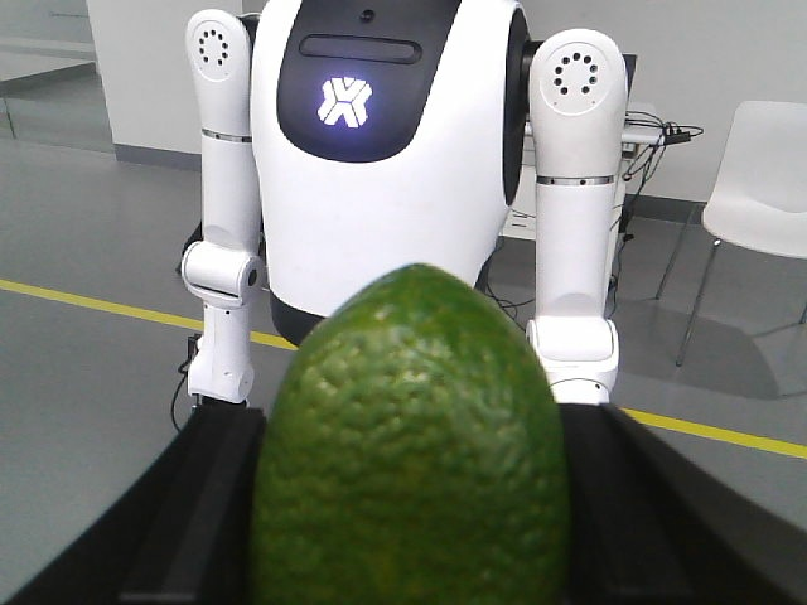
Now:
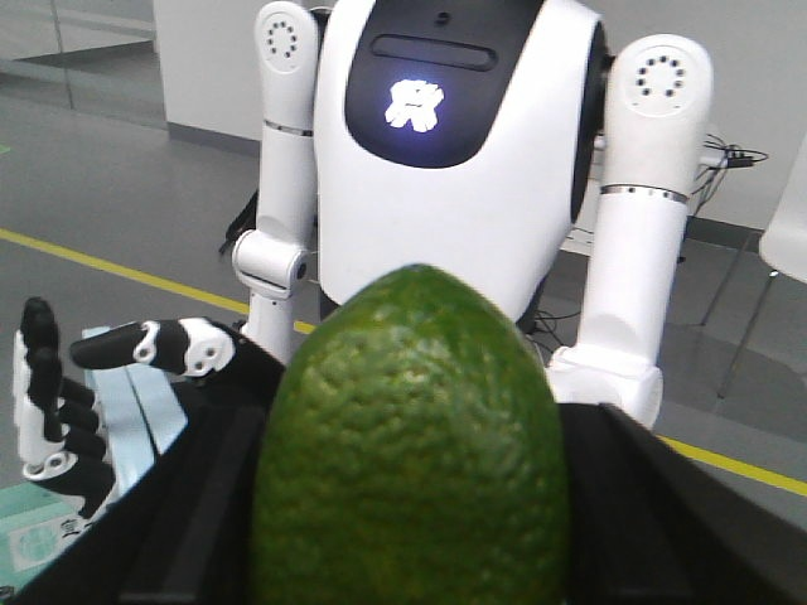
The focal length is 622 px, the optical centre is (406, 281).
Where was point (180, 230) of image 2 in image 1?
[133, 251]
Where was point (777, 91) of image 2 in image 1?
[707, 67]
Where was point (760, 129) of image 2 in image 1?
[695, 105]
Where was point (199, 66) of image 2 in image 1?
[139, 84]
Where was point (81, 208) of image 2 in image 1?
[27, 238]
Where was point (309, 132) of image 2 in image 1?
[247, 138]
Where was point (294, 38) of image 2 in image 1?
[225, 45]
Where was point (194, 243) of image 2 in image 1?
[149, 263]
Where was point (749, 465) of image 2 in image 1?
[711, 428]
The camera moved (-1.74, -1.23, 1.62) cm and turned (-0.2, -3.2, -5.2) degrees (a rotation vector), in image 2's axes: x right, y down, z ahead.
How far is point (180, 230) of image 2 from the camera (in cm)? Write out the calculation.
In image 1: (133, 251)
Lens distortion: small
Corrected for the turn = (133, 251) rotated by (0.2, 3.2, 5.2) degrees = (177, 227)
Parallax in x = 177 - 180 = -3 px, too small to triangulate
Depth by eye ≈ 291.3 cm
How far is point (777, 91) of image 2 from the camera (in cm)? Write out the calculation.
In image 1: (707, 67)
Lens distortion: small
Corrected for the turn = (707, 67) rotated by (0.2, 3.2, 5.2) degrees = (771, 89)
Parallax in x = 771 - 777 = -6 px, too small to triangulate
Depth by eye ≈ 290.1 cm
